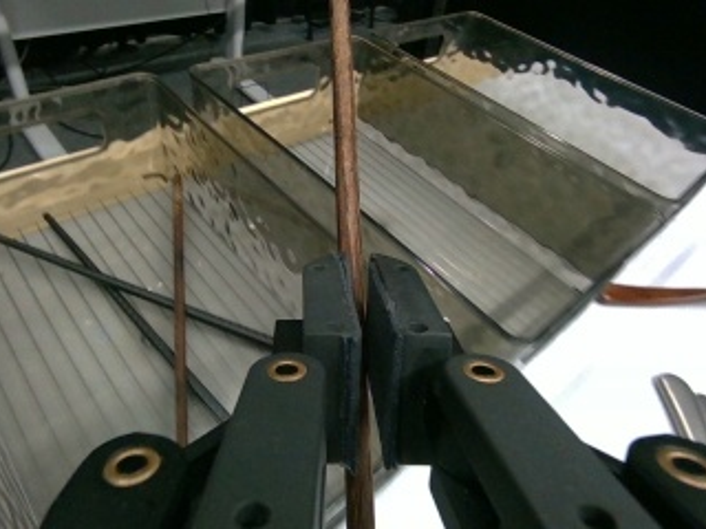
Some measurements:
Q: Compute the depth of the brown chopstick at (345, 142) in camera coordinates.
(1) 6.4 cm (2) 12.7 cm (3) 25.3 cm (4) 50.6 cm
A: 2
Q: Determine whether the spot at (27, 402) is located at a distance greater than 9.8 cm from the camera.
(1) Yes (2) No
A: 1
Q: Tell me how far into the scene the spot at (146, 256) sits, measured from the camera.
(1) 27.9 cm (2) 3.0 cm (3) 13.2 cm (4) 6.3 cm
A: 1
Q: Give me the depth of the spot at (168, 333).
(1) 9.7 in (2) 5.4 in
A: 1
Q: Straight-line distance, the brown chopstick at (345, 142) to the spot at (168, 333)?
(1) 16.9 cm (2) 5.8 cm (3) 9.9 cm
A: 1
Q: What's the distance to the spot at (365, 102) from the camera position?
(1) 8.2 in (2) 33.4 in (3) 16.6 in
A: 3
